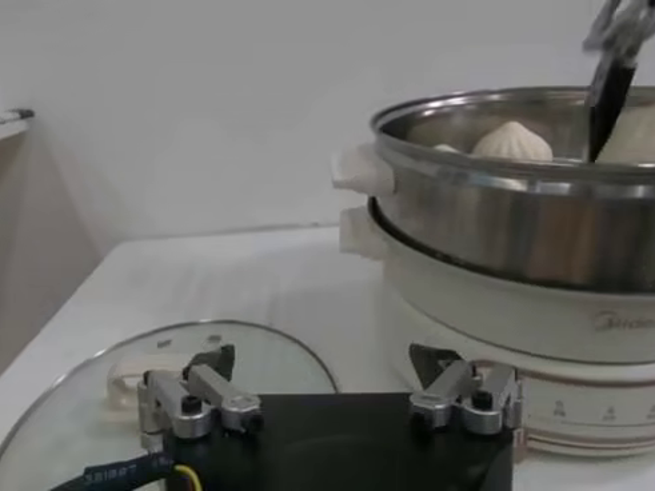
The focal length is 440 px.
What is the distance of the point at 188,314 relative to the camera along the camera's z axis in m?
0.514

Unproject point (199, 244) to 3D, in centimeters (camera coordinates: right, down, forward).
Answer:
(-20.4, -0.1, 68.5)

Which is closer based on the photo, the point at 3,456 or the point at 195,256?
the point at 3,456

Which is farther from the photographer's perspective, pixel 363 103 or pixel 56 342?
pixel 363 103

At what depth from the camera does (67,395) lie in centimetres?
39.9

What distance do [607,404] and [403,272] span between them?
0.156 m

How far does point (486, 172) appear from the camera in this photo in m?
0.253

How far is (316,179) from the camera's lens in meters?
0.691

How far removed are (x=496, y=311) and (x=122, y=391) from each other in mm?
292

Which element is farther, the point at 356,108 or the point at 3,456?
the point at 356,108

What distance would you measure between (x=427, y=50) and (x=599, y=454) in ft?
1.696

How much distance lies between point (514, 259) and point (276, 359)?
25.2 centimetres

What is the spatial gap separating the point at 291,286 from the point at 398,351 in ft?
0.682

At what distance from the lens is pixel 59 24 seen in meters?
0.577

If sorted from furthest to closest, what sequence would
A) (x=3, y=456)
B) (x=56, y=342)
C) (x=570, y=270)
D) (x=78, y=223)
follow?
(x=78, y=223), (x=56, y=342), (x=3, y=456), (x=570, y=270)

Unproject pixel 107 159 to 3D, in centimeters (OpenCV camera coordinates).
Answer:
(-34.2, -13.3, 65.9)

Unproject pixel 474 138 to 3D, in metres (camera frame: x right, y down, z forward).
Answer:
(0.153, -0.112, 0.470)

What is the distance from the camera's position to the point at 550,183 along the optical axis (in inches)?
9.37

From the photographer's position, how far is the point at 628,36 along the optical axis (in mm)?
247

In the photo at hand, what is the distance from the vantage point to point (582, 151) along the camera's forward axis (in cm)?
45.5

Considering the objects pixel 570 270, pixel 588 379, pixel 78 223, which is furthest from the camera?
pixel 78 223

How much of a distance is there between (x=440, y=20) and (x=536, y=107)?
219 millimetres

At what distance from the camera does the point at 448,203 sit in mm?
280
